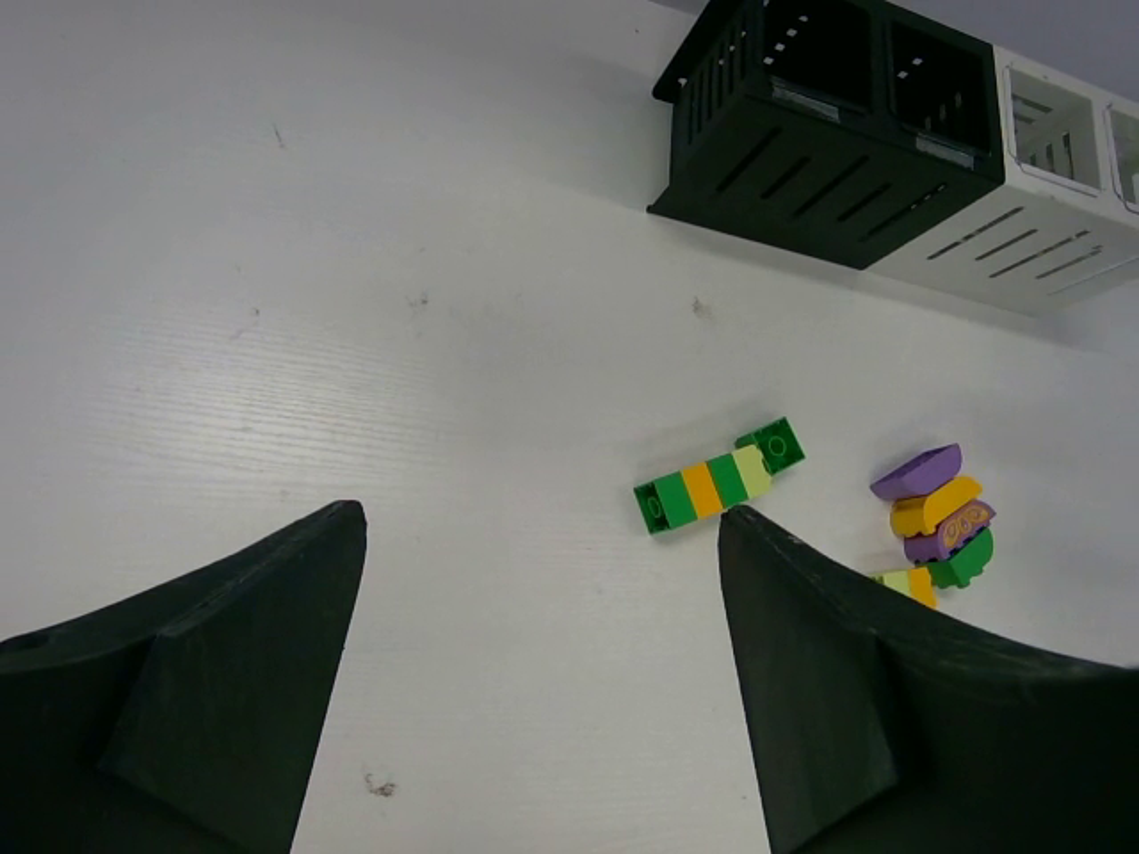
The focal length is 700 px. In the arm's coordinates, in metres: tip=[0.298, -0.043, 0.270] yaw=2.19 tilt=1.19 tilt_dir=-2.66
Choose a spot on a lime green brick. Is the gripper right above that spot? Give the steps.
Lime green brick: pixel (725, 475)
Spot straight below the gripper: (398, 592)
Gap right in the picture ≈ 0.188 m
Gap up in the picture ≈ 0.075 m
Picture right, in the arm's axes = (cos(yaw), sin(yaw)) = (cos(2.19), sin(2.19)) = (-0.580, 0.814)
Picture up, in the arm's axes = (-sin(yaw), cos(yaw)) = (-0.814, -0.580)
Move = gap right × picture right + gap up × picture up = 0.188 × (-0.580, 0.814) + 0.075 × (-0.814, -0.580) = (-0.170, 0.110) m
Target = tip + move = (0.298, -0.043) + (-0.170, 0.110) = (0.128, 0.067) m
Distance to move = √((-0.170)² + 0.110²) = 0.202 m
Lined up (within 0.02 m)? 0.202 ≥ 0.02, so no
